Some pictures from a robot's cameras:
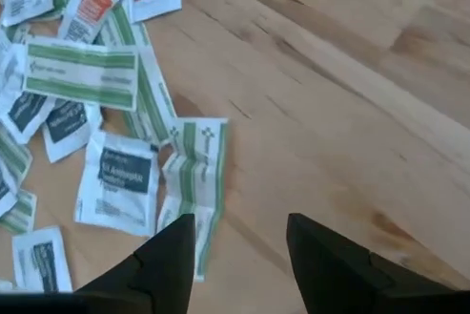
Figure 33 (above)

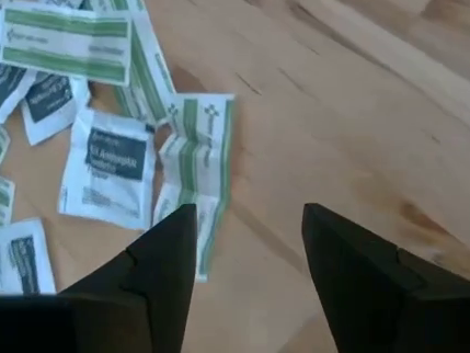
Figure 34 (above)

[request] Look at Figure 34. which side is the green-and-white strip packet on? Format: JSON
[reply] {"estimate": "left"}
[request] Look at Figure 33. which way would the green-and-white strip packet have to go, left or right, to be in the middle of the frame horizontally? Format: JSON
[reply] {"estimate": "right"}
